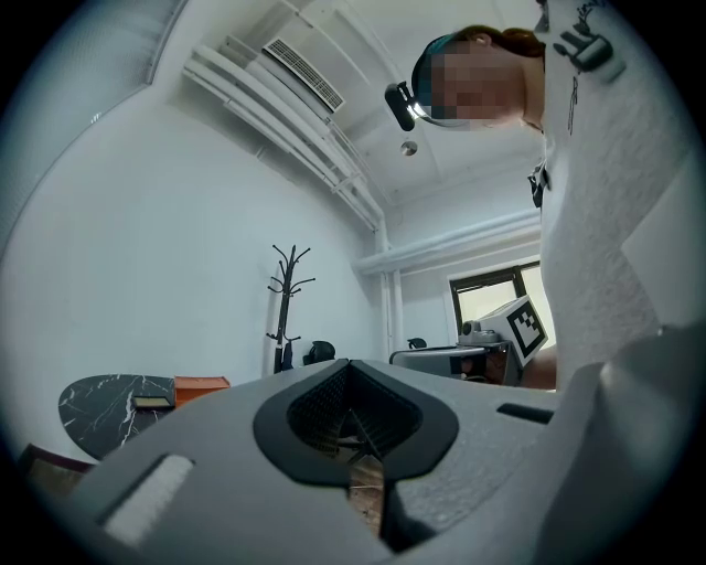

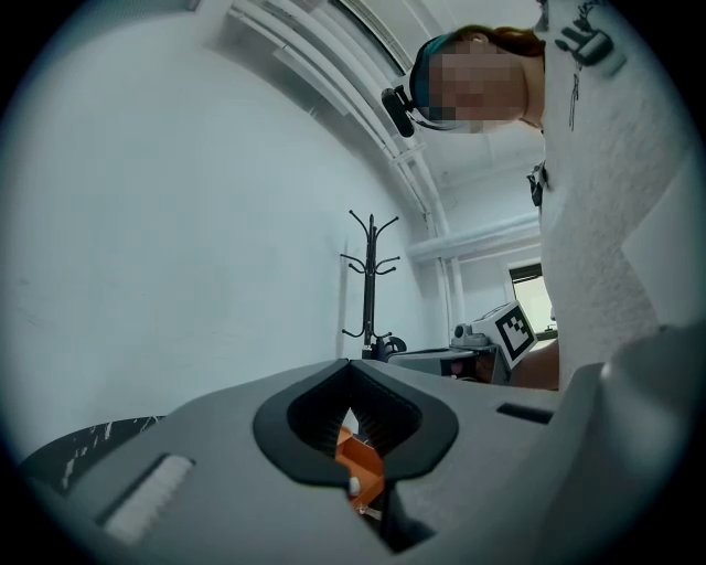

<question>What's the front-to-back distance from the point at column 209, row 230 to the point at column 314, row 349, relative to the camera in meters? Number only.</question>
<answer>0.27</answer>
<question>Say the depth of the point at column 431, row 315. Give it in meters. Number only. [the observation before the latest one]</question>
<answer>1.93</answer>
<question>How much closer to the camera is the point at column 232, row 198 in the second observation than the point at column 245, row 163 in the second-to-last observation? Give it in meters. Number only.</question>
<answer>0.67</answer>
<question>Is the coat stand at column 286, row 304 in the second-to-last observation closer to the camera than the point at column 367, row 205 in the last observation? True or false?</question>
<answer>True</answer>
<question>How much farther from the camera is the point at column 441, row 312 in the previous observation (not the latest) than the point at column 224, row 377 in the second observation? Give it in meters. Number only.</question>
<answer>1.44</answer>
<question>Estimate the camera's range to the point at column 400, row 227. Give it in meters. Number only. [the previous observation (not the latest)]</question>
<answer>2.41</answer>
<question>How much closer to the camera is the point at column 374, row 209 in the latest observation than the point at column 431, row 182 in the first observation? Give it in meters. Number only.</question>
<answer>0.82</answer>
